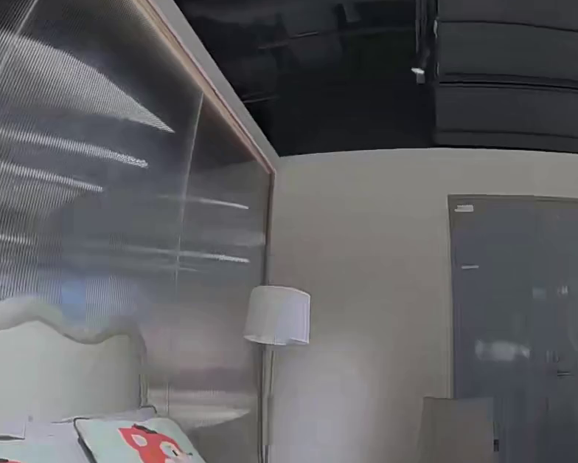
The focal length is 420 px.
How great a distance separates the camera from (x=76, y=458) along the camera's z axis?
908 mm

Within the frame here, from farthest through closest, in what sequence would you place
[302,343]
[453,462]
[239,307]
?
[239,307] → [302,343] → [453,462]

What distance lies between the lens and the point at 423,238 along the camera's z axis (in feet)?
9.785

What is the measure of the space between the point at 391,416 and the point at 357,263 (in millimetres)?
1135

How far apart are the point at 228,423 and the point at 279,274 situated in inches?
48.80

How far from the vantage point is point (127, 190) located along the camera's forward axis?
177.1 centimetres

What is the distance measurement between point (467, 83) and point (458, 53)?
0.942 ft

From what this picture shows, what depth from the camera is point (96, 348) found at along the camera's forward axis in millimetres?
1369

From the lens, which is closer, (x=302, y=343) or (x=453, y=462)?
(x=453, y=462)

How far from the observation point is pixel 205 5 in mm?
3009

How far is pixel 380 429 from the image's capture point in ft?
8.483

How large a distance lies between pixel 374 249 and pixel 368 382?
3.197 feet

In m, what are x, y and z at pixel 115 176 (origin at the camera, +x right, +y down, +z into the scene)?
(-0.718, -0.253, 1.691)

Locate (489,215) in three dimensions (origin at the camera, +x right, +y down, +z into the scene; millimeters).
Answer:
(1460, -169, 2900)

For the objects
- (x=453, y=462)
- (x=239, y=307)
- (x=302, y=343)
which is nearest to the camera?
(x=453, y=462)

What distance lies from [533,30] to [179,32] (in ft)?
6.088

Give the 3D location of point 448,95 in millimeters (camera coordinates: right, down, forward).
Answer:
(1011, -969, 2668)

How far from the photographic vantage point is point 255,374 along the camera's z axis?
2.802 m

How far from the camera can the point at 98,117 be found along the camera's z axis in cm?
160.5

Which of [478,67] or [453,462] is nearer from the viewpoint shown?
[453,462]

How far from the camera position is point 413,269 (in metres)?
2.921

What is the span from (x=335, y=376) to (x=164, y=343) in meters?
1.408
